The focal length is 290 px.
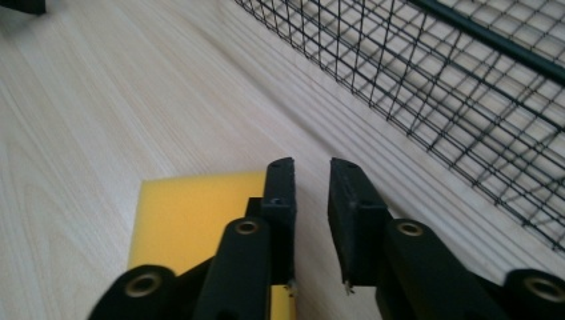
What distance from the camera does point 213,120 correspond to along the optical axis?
0.181m

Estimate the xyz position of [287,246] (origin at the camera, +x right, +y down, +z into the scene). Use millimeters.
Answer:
(1, 22, 75)

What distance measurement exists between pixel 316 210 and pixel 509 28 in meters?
0.161

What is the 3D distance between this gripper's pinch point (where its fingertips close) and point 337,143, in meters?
0.058

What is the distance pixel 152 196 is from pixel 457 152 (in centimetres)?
15.4

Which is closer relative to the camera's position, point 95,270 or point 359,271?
point 359,271

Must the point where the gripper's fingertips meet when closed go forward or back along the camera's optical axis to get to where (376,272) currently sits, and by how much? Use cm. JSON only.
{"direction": "back", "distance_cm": 3.8}

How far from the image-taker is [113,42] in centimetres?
22.4

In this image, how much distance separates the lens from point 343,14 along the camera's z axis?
197 mm

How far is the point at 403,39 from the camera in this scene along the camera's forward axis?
0.599 feet

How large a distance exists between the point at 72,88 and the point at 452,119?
0.253 metres

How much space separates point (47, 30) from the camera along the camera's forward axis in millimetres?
243

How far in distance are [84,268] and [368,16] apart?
0.228 meters

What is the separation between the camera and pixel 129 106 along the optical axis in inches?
7.73

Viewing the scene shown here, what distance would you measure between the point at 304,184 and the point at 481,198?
8.7 centimetres

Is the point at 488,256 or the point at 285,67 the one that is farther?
the point at 285,67

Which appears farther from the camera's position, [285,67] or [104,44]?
[104,44]

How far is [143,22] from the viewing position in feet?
0.748

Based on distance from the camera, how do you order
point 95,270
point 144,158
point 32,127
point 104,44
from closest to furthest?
1. point 95,270
2. point 144,158
3. point 32,127
4. point 104,44

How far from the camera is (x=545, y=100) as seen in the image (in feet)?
0.503

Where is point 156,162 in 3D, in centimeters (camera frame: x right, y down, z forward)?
(-7.6, 0.1, 17.6)

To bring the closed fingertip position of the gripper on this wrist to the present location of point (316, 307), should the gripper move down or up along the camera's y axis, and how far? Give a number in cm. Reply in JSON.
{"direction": "down", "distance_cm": 6.2}

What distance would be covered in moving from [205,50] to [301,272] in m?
0.161

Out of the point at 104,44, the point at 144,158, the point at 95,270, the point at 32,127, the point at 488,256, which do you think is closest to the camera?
the point at 488,256

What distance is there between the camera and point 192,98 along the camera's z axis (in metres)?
0.191

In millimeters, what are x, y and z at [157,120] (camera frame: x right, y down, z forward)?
(-81, -25, 188)

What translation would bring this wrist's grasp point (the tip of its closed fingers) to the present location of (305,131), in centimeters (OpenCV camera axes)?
(0.5, -2.3, 5.6)
